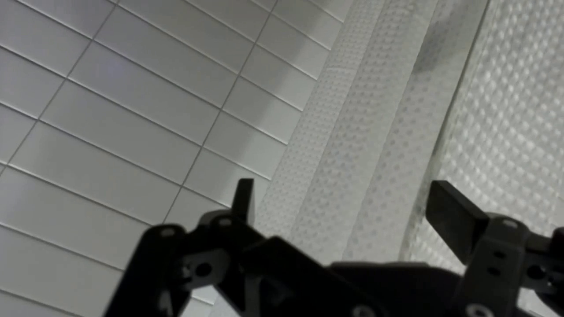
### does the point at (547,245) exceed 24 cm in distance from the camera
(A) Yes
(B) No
B

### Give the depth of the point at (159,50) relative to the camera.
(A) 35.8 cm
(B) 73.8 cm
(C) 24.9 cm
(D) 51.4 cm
D

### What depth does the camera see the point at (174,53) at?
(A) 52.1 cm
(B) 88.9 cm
A

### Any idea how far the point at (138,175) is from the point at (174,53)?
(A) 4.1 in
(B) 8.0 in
B

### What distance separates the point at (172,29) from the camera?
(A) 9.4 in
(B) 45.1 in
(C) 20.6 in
C

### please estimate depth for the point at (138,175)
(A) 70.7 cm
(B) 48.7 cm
B

